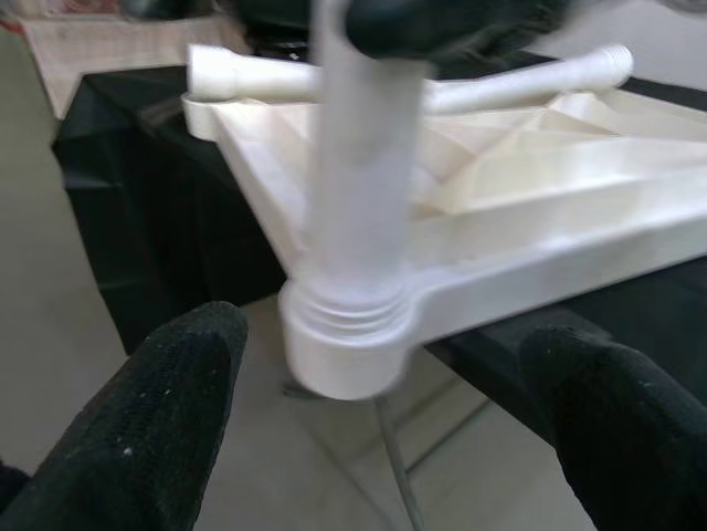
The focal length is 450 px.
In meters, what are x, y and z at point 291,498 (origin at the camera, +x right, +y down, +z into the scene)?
(-0.123, 0.432, 0.832)

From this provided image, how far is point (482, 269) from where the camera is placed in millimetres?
228

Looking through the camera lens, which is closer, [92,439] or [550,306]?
[92,439]

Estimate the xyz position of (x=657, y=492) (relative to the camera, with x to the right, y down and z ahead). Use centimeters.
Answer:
(4.3, 3.3, 6.4)

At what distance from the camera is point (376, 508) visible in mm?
815

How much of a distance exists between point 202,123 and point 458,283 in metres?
0.32

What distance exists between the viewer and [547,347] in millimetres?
92

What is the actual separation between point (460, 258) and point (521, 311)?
5.4 cm

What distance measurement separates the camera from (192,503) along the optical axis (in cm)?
7.2

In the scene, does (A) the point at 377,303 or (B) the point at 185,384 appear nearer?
(B) the point at 185,384

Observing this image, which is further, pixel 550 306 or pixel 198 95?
pixel 198 95

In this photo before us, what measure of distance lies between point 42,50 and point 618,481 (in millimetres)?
1318

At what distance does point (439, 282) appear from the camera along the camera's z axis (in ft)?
0.71

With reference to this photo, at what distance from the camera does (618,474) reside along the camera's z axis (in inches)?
2.82

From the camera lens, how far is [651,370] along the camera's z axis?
0.235 feet

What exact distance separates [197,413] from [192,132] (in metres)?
0.42

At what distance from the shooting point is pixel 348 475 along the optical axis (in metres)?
0.86

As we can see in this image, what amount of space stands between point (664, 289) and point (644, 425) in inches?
10.29

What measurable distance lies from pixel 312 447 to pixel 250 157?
724 mm

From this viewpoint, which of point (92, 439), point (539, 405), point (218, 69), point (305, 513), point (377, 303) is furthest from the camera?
point (305, 513)

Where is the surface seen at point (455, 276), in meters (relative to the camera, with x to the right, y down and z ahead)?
(0.048, 0.005, 0.222)

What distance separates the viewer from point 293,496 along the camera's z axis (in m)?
0.83

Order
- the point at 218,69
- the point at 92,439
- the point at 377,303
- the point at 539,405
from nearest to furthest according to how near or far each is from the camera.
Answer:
1. the point at 92,439
2. the point at 539,405
3. the point at 377,303
4. the point at 218,69
